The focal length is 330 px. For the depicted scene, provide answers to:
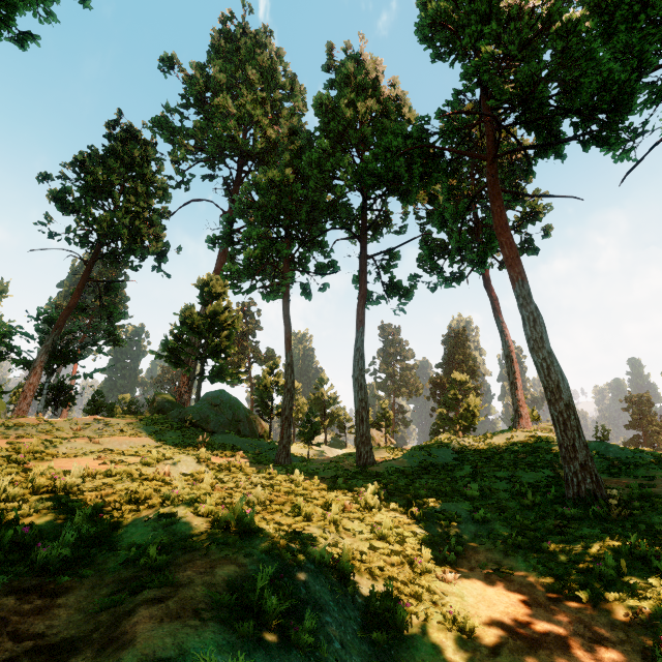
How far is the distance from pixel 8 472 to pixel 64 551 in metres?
5.26

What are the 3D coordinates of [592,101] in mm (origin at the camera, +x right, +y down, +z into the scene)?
(11330, -9939, 14359)

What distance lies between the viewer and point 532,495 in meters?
11.2

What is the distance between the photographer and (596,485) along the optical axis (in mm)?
9648

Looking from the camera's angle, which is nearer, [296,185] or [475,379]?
[296,185]

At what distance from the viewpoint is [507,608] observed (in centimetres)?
580

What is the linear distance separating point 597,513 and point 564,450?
1.87 m

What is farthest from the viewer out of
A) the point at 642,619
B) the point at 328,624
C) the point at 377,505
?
the point at 377,505

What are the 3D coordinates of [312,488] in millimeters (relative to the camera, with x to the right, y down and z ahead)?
(-586, 5104, 10711)

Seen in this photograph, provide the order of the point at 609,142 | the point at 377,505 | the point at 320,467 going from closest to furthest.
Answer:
the point at 377,505
the point at 320,467
the point at 609,142

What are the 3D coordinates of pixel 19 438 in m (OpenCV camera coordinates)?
(-12.59, 4.32, 13.36)

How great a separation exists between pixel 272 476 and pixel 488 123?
18602 millimetres

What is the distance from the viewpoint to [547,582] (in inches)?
257

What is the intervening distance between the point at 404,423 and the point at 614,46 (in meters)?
69.3

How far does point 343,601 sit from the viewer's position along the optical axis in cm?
507

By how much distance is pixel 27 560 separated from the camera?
492cm

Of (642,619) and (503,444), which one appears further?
(503,444)

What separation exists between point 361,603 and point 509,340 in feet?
68.1

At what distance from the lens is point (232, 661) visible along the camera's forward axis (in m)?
2.76

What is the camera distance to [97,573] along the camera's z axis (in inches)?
188

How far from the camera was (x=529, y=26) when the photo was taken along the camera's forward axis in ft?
48.9

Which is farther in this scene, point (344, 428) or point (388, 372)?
point (388, 372)

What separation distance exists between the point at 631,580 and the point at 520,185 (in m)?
26.9
